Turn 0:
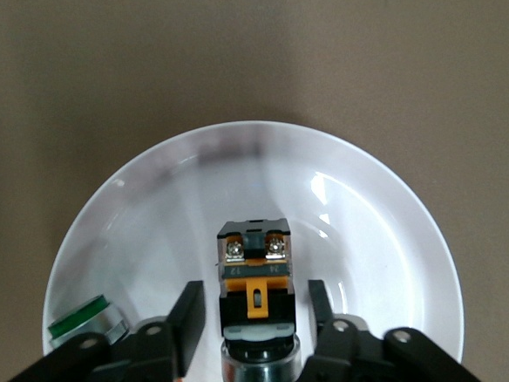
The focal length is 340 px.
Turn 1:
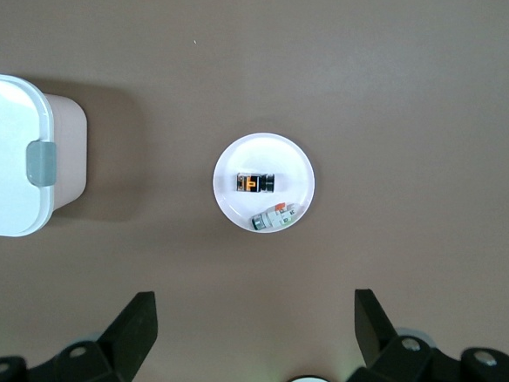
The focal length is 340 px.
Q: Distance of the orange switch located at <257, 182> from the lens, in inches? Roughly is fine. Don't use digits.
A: Twenty-four inches
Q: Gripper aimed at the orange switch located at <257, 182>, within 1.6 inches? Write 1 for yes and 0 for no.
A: 1
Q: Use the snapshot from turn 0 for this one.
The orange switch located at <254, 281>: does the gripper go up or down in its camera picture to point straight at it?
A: Up
